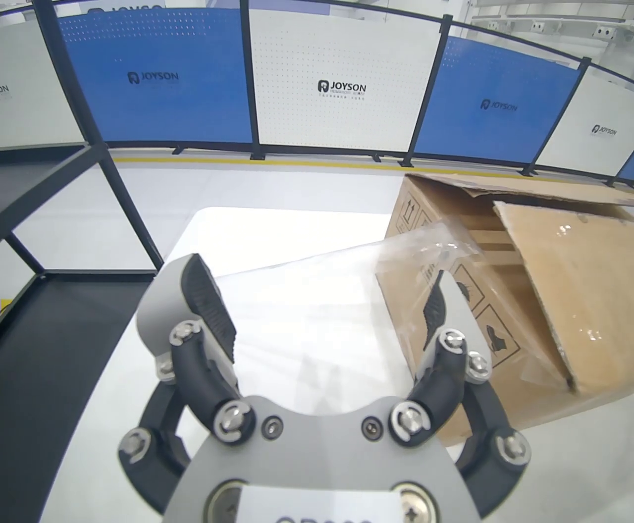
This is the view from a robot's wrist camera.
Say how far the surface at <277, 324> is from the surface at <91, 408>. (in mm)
About 202 mm.
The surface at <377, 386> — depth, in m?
About 0.257 m.
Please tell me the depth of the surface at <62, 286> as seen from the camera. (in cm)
About 58.7 cm.
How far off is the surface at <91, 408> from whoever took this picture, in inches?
About 8.4 in.
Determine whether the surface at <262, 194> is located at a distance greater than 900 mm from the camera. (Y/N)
Y.
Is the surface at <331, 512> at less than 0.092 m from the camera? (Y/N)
Y.
